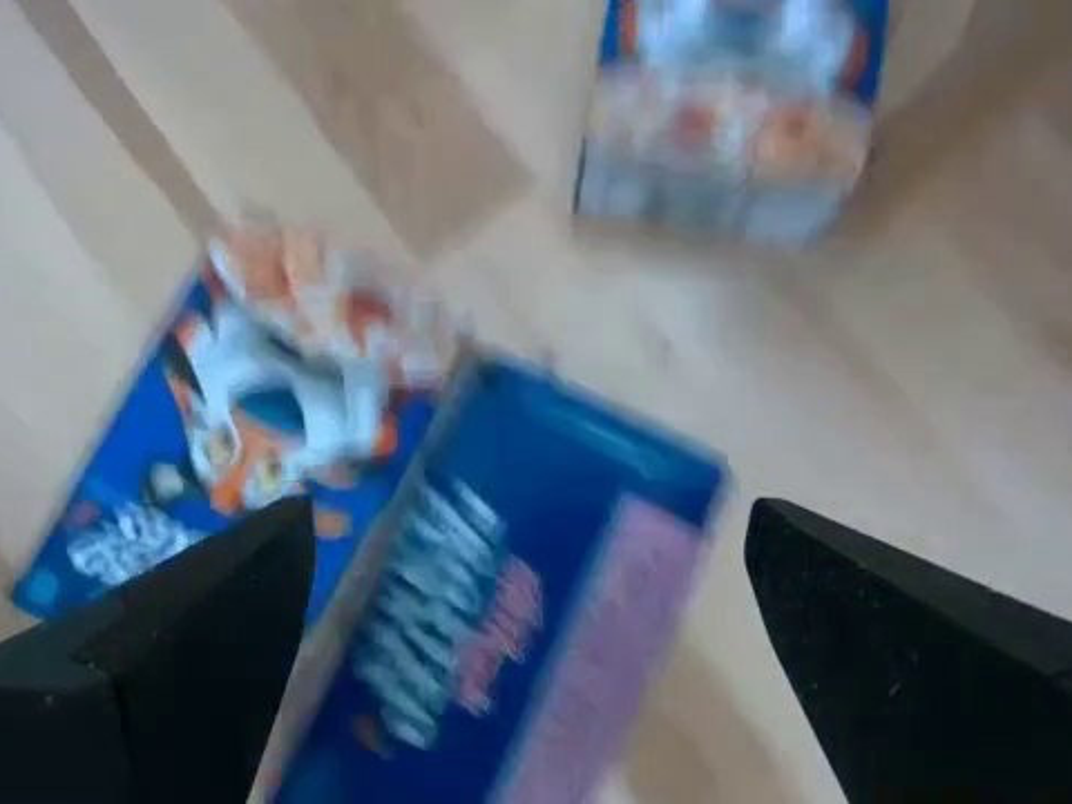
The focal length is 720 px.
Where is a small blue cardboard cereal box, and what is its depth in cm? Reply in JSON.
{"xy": [735, 85], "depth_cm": 18.8}
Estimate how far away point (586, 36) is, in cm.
24.2
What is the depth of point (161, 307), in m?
0.23
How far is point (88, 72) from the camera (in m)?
0.25
